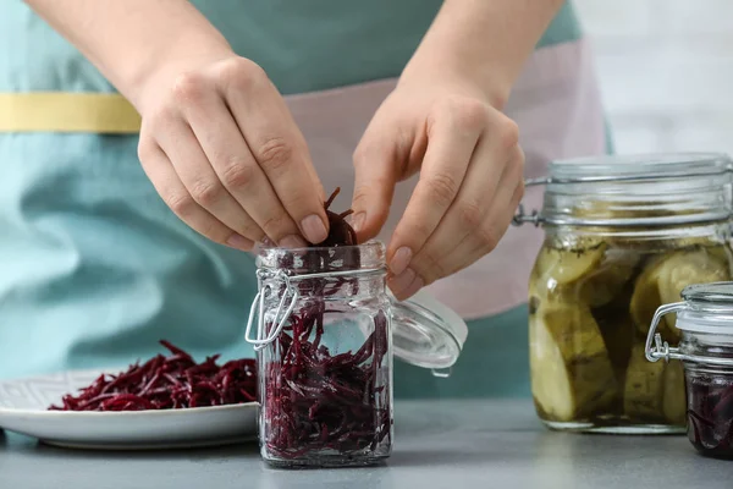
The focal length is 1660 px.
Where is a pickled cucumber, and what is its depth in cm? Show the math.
Location: (569, 363)
Edges: (556, 306), (582, 417)
Apparent size = √((582 - 556)² + (417 - 306)²) = 114 px
Actual size ≈ 6.8 cm
Depth = focal length × actual size / apparent size = 1660 × 6.8 / 114 = 99.0 cm
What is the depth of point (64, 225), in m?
1.206
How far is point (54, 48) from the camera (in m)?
1.207
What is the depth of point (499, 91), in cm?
105.2
